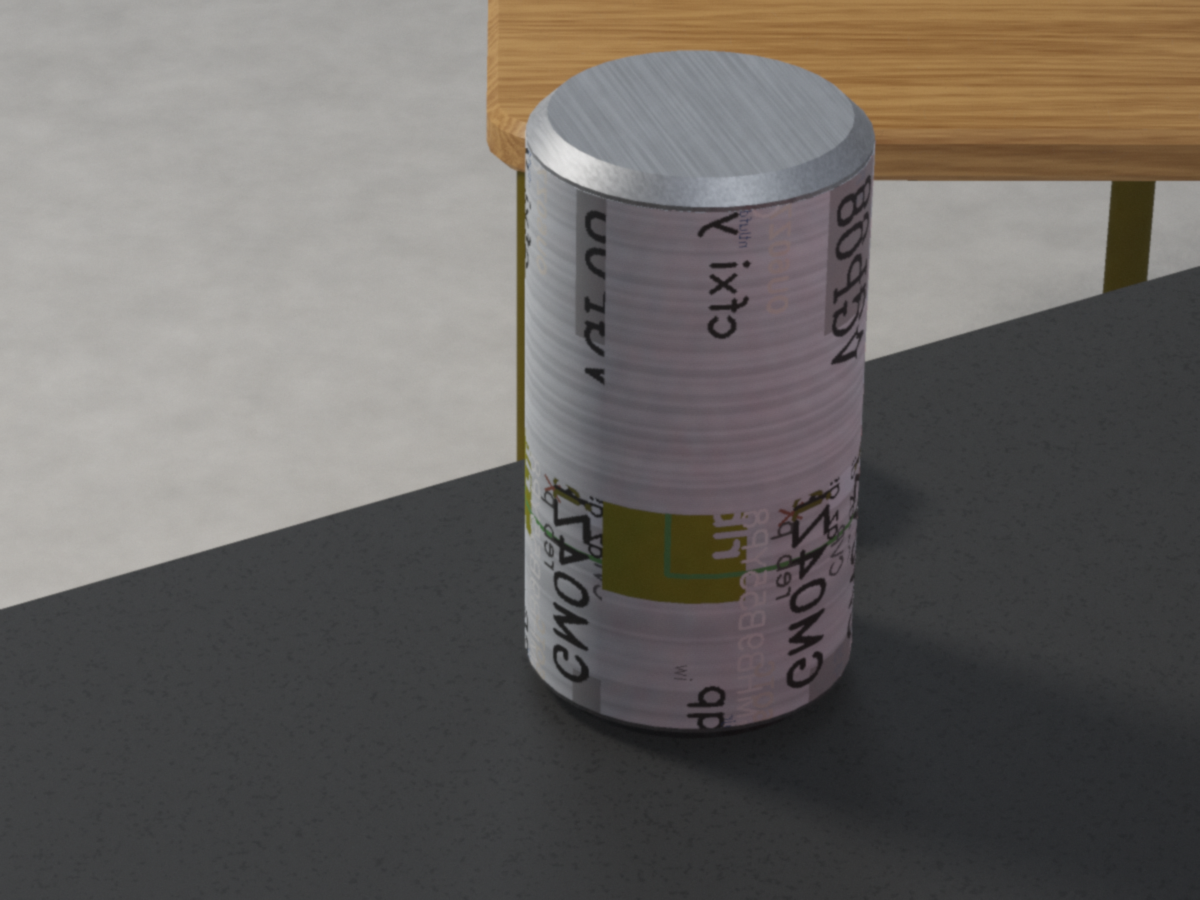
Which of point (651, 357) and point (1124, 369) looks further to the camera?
point (1124, 369)

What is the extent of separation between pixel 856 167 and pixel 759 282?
2.9cm

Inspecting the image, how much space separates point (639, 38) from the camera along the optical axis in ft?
7.118

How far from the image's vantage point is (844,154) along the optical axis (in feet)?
2.403

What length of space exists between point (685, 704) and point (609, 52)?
1407 mm

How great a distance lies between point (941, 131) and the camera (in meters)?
2.069

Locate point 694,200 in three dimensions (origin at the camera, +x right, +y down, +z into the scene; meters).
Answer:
(0.017, -0.045, 0.718)

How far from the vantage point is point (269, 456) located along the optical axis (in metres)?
2.695

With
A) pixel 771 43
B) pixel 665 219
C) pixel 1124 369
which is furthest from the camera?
pixel 771 43

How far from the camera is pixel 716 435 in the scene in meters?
0.741

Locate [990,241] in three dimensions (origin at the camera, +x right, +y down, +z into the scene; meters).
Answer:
(0.296, -0.158, 2.995)

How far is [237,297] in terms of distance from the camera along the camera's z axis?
114.24 inches

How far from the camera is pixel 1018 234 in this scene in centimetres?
300.6

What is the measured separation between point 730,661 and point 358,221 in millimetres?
2268

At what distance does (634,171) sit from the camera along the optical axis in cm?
72.2

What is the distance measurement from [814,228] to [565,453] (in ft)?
0.223

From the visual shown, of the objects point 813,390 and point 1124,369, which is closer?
point 813,390

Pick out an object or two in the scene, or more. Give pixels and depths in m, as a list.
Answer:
- can (694, 388): 0.736 m
